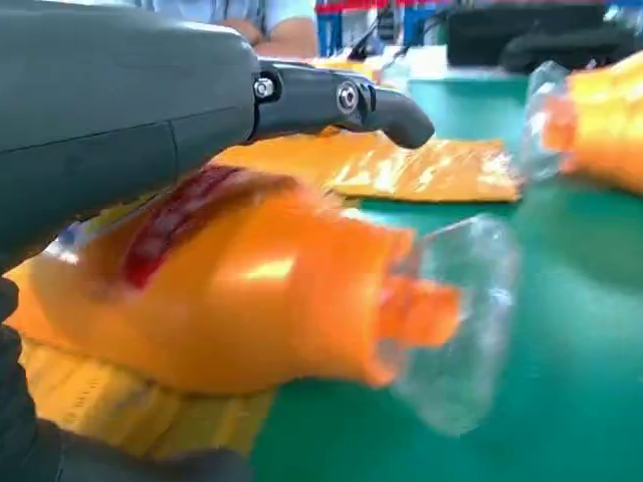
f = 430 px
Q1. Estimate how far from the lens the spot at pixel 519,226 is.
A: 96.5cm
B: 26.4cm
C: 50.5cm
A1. B

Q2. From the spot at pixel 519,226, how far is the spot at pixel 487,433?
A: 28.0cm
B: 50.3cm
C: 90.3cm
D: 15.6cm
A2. D

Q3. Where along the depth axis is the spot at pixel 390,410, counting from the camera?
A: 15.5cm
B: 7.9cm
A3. A

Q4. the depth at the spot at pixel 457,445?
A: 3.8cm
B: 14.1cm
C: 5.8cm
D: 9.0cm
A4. B

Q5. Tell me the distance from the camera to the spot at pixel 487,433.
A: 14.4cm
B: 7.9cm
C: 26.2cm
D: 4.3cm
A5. A

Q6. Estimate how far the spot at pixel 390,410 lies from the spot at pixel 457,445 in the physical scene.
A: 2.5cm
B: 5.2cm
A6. A

